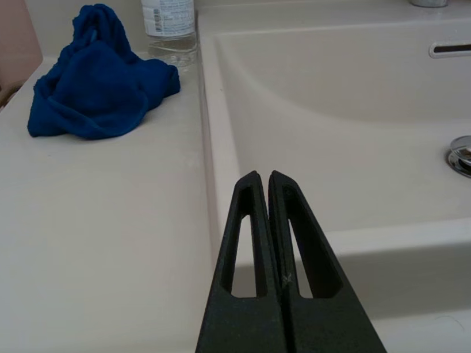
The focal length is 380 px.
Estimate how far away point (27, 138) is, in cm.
35.2
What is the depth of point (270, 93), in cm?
45.0
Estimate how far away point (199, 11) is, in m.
0.506
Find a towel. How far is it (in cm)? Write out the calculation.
Location: (98, 87)
Opposite edges: (57, 60), (134, 128)
Size in pixels = √((134 - 57)² + (128 - 60)²) = 103 px
True size ≈ 9.3 cm
Distance = focal length × true size / size in pixels = 380 × 9.3 / 103 = 34.3 cm
